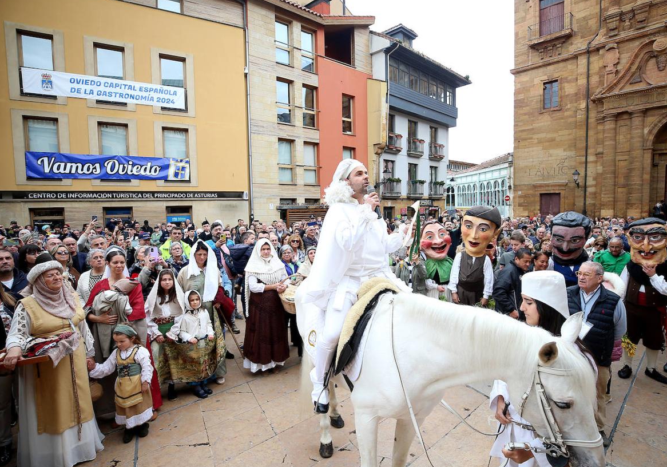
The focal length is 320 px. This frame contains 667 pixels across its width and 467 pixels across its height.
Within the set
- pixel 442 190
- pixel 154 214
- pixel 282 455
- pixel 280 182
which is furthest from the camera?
pixel 442 190

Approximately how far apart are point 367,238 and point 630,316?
4.34m

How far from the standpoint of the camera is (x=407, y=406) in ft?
6.98

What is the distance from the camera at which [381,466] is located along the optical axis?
9.26 feet

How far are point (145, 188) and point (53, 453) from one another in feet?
43.0

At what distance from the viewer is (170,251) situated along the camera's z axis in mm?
6272

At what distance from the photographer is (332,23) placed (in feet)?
62.2

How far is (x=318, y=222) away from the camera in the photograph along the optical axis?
1478 centimetres

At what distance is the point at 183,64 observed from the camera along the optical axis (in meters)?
14.7

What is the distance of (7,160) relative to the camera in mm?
11764

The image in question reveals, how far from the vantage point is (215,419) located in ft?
11.8

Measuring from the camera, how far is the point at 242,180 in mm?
16113

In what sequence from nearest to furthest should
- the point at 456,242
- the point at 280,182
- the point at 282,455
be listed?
the point at 282,455
the point at 456,242
the point at 280,182

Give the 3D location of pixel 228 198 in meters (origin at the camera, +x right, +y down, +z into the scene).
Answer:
(-5.16, -1.74, 15.84)

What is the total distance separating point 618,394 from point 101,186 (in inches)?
648

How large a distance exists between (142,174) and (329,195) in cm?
1418

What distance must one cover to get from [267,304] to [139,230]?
29.3 feet

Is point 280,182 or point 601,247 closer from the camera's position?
point 601,247

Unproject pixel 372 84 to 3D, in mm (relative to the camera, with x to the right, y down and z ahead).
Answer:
(2430, -9247, 20156)

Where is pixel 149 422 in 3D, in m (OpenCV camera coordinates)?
(-2.04, 2.08, 3.56)

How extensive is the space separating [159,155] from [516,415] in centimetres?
1575

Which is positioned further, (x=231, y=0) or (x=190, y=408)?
(x=231, y=0)

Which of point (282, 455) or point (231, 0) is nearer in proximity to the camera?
point (282, 455)
